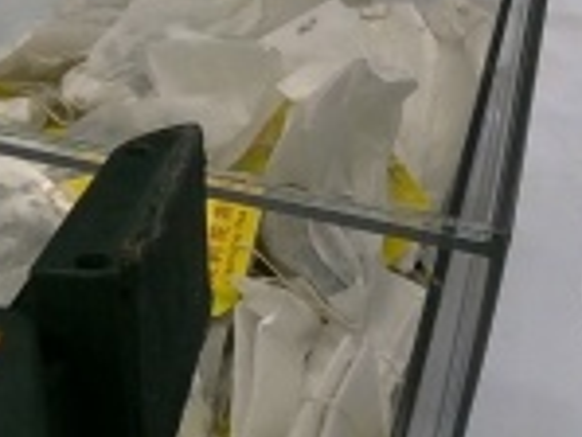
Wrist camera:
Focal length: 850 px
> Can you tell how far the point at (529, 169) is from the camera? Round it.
27 cm
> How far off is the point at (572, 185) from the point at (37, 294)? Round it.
22 cm
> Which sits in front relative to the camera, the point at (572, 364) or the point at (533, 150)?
the point at (572, 364)
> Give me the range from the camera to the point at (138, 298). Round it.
7 cm
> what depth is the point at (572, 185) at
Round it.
27 cm
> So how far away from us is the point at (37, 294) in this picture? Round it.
7 cm
